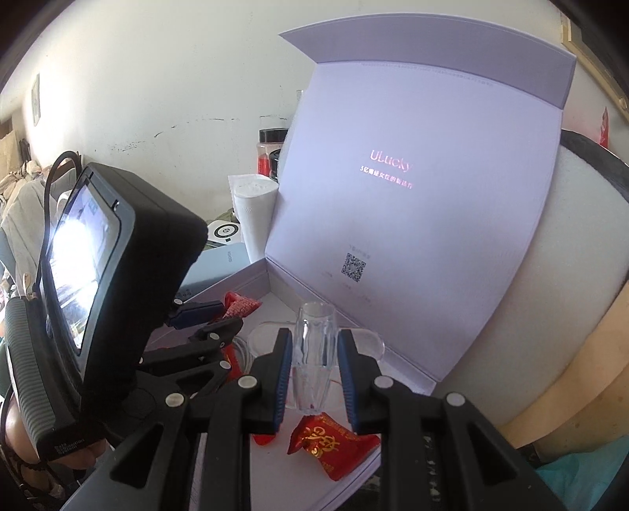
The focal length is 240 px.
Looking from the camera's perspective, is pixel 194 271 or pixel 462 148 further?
pixel 194 271

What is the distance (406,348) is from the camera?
0.572ft

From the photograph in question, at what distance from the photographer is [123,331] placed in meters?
0.054

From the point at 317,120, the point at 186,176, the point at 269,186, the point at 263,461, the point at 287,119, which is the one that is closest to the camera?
the point at 263,461

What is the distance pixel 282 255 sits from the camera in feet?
0.829

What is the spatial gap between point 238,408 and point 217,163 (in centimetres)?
48.6

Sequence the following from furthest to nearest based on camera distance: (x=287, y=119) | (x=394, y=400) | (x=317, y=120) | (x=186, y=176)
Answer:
(x=186, y=176) > (x=287, y=119) > (x=317, y=120) > (x=394, y=400)

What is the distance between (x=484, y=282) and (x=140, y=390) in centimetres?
19.5

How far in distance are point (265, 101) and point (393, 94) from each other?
0.279 meters

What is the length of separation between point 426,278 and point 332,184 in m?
0.107

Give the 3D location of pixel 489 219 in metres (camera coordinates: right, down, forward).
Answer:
(0.109, -0.033, 0.118)

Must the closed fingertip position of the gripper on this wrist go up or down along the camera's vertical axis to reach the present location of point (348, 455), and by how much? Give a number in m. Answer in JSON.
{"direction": "down", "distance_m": 0.105}

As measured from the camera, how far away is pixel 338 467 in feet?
0.470

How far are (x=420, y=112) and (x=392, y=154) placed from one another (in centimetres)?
4.0

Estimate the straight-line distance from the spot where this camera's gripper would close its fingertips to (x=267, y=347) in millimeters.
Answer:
29

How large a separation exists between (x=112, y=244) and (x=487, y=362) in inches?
8.84

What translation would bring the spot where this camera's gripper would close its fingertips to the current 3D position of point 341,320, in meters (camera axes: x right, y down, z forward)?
(0.025, 0.007, 0.085)

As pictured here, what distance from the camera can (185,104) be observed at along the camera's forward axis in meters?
0.358

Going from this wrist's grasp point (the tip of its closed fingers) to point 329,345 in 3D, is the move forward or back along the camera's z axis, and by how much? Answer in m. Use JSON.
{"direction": "back", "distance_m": 0.019}

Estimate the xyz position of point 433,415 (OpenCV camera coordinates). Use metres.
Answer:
(0.039, 0.047, 0.061)

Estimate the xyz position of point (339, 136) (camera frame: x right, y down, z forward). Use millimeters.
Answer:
(22, -113, 179)

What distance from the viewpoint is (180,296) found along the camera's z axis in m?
0.281

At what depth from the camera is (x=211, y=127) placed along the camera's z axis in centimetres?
38.2

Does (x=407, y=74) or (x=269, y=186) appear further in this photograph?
(x=269, y=186)

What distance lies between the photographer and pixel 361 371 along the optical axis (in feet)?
0.277

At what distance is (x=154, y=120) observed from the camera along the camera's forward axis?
1.305ft
